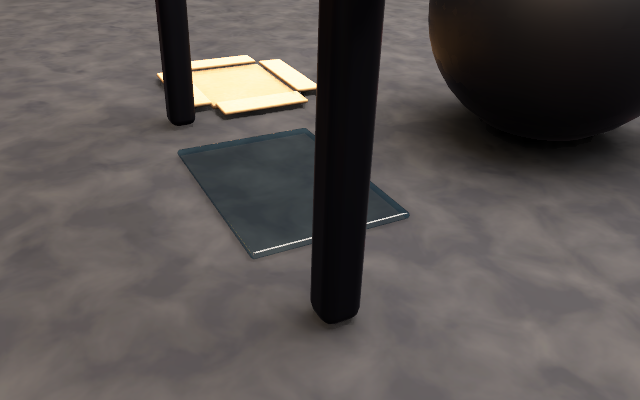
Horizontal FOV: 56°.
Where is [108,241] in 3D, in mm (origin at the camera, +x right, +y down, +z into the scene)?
(-148, 29, 419)

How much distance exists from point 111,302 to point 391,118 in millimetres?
367

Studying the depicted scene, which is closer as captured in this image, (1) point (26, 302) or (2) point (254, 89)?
(1) point (26, 302)

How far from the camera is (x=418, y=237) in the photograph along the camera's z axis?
0.435 metres

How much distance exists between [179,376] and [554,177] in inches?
14.48

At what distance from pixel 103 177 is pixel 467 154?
32.5cm

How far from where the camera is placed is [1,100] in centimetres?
64.1

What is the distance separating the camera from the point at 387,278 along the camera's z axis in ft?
1.286

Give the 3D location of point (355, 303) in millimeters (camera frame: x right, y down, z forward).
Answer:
(20, 60, 346)

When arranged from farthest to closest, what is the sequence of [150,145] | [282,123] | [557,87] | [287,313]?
[282,123] > [150,145] > [557,87] > [287,313]

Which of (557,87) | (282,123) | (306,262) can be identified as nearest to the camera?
(306,262)

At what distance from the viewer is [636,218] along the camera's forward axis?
46.9 centimetres

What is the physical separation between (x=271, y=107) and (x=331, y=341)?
13.67 inches

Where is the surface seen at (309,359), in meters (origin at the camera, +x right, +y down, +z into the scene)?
(-0.006, 0.087, 0.327)

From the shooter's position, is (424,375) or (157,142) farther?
(157,142)

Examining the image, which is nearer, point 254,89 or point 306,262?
point 306,262

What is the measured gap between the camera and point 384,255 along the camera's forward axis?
414mm

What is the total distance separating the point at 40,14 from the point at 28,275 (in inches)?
28.85

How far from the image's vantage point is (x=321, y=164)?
0.992 feet

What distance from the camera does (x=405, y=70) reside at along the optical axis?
0.775 metres

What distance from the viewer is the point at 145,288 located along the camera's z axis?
37.5 cm

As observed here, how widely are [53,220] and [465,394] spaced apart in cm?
31.3

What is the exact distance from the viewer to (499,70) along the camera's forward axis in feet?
1.611
